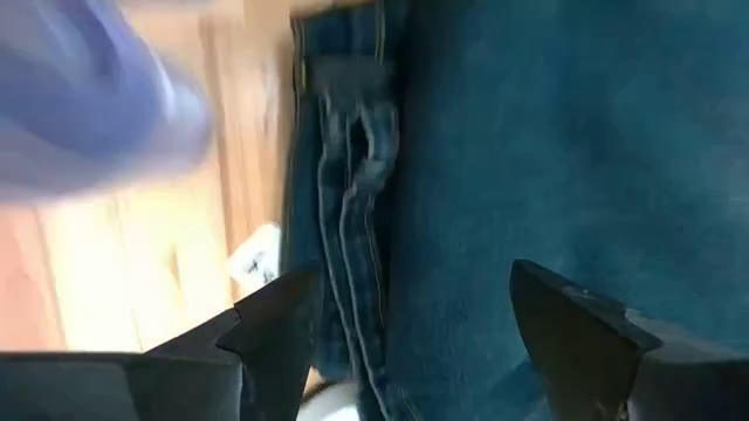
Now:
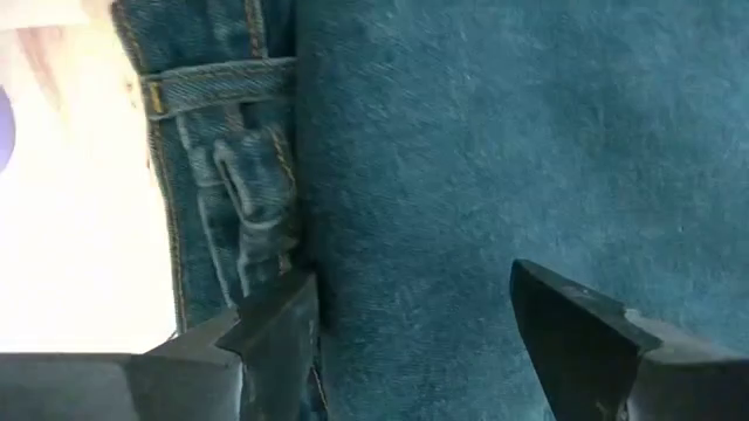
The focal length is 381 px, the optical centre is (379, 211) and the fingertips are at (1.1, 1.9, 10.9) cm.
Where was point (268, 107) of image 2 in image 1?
[381, 94]
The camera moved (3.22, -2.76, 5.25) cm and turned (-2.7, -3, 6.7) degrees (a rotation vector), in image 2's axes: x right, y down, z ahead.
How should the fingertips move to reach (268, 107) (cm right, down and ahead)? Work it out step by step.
In image 1: (381, 94)
Lens distortion: small
With the camera's turn undone = (381, 94) rotated by (2.7, 3, -6.7) degrees = (386, 73)
Parallax in x = 386 - 268 = 118 px
Pixels from centre = 386 - 379 = 7 px
Depth = (focal length · move right - pixels from centre · move ahead) / parallax = (381 · 3.22 - 7 · 5.25) / 118 = (1226.82 - 36.75) / 118 = 1190.07 / 118 = 10.1 cm
Right of the camera = (x - centre x) · depth / focal length = (268 - 379) · 10.1 / 381 = -2.9 cm
Down from the camera = (y - centre y) · depth / focal length = (107 - 211) · 10.1 / 381 = -2.8 cm
From the fingertips = (right, down, depth) - fingertips = (-2.9, -2.8, 10.1) - (1.1, 1.9, 10.9) = (-4.0, -4.7, -0.8) cm
Would closing now pinch that exact spot? no
